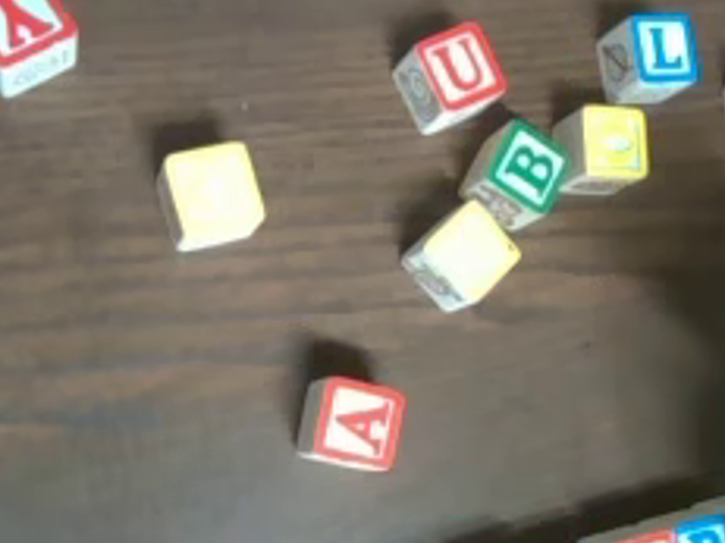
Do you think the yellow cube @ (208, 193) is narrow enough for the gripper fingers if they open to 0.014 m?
No
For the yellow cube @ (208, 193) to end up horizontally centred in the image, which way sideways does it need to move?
Right
